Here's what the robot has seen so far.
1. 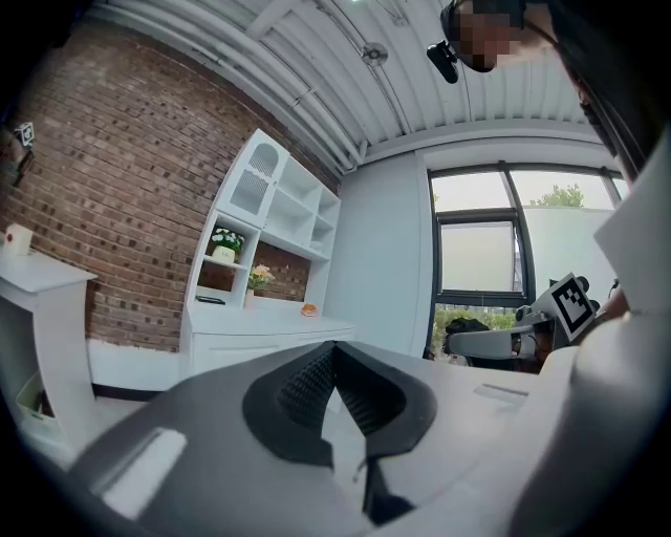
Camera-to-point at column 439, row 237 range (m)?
approximately 1.48 m
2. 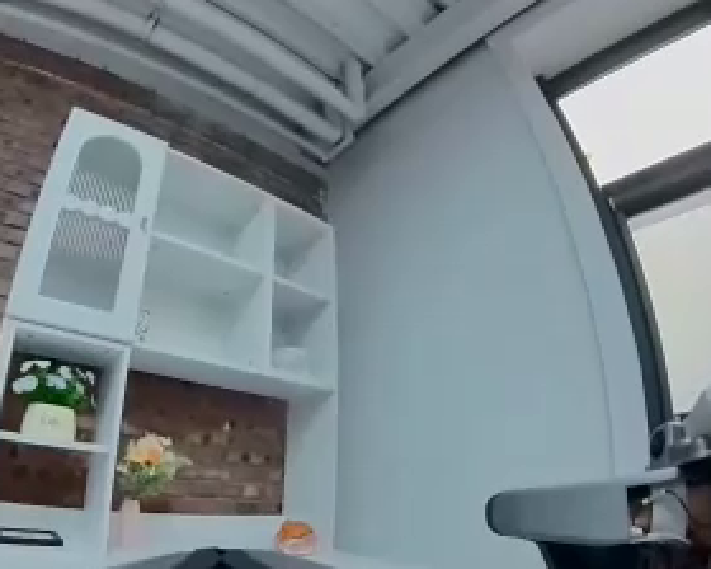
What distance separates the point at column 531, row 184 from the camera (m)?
approximately 1.42 m
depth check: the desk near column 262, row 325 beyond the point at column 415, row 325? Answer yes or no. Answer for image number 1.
no
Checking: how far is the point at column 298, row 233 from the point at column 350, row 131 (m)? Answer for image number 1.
approximately 1.60 m
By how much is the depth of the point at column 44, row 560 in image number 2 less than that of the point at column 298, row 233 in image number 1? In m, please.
0.90 m
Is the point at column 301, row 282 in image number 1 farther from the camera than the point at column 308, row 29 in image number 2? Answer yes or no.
no
